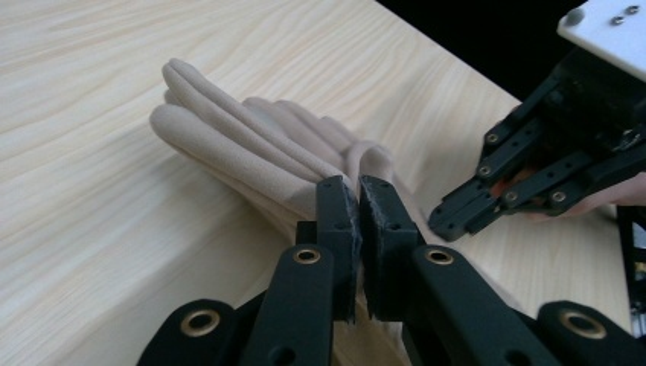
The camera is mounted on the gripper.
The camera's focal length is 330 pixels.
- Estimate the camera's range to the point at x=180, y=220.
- Roughly 16.4 cm from the viewpoint.
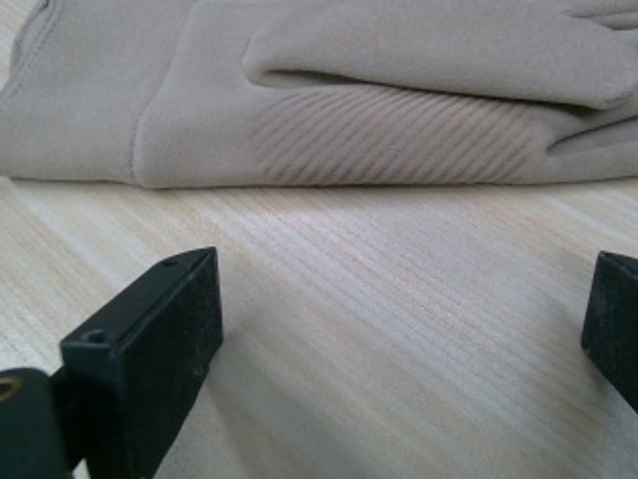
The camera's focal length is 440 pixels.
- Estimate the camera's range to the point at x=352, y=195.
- Roughly 12.1 cm from the viewpoint.
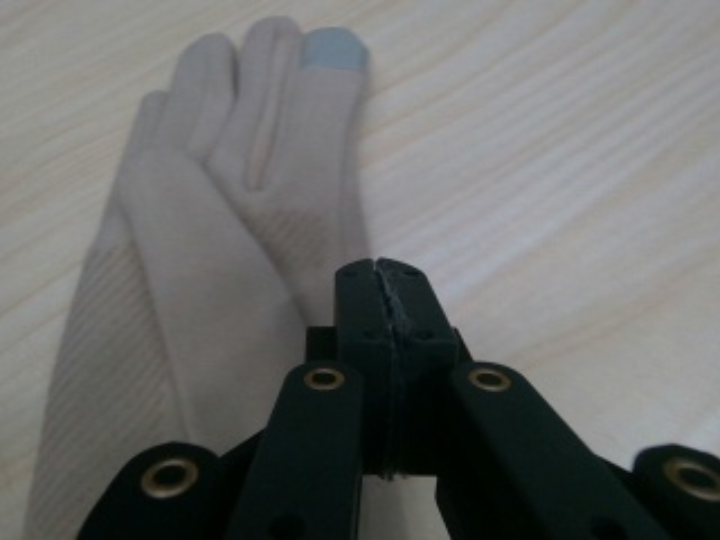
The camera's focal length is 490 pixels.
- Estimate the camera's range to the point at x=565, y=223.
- Roughly 15.2 cm from the viewpoint.
